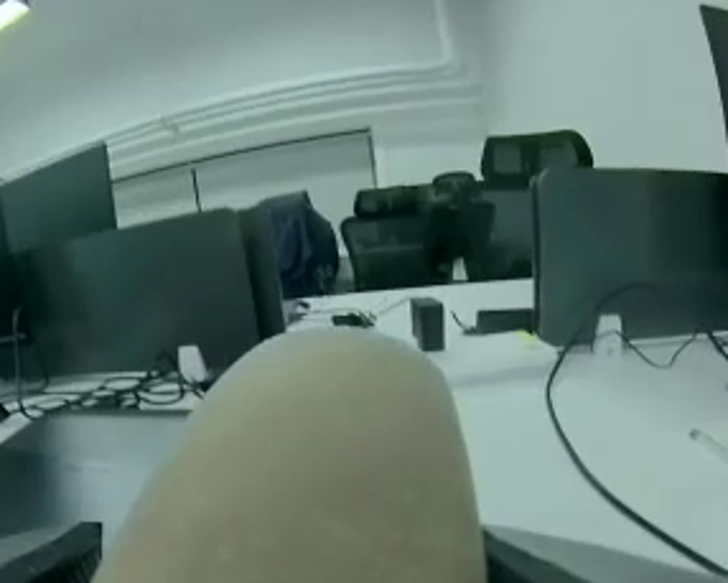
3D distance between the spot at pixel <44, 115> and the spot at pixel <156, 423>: 186.3 inches
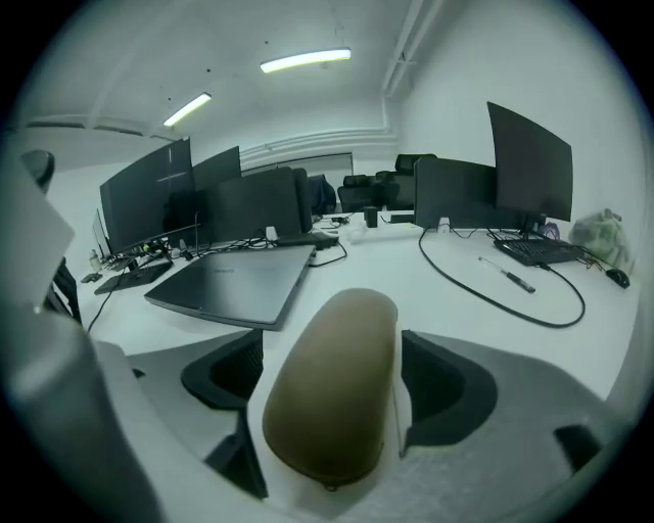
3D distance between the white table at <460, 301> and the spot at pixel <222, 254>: 22.0 inches
